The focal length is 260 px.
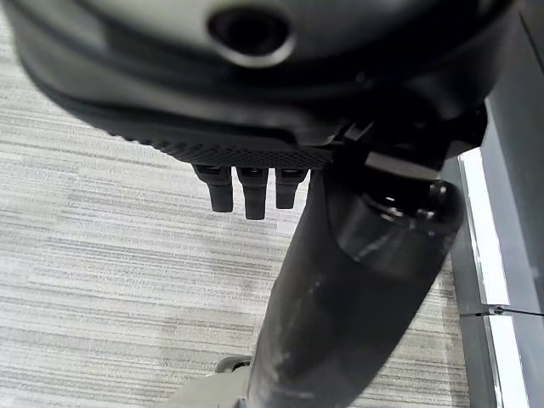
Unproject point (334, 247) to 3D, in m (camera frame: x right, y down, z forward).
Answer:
(0.018, 0.013, 0.095)

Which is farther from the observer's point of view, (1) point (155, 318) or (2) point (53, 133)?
(2) point (53, 133)

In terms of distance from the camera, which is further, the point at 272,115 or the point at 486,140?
the point at 486,140

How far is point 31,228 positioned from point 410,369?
2.877 feet

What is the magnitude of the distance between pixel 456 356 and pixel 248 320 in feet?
1.561

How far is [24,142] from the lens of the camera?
61.8cm

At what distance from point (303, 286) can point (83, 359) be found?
59.9cm

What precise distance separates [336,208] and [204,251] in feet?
1.793

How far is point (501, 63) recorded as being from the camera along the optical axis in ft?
0.199

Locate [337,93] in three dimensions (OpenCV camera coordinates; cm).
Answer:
(1.2, -2.8, 6.1)

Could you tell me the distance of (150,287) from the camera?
0.549 meters

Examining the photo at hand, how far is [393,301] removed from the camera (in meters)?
0.095

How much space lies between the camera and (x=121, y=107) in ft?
0.206

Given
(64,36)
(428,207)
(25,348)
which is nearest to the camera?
(64,36)

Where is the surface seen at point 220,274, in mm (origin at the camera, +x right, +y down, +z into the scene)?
(-145, 136, 580)

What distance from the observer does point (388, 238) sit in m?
0.085

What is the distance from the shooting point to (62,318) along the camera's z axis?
50.6 cm

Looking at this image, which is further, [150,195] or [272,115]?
[150,195]

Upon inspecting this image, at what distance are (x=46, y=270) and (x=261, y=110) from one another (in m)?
0.691

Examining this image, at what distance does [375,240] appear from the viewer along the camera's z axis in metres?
0.087

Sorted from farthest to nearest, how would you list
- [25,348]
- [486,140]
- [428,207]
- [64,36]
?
1. [486,140]
2. [25,348]
3. [428,207]
4. [64,36]

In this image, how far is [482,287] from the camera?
1.852 feet

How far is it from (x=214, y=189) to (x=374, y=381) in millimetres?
585
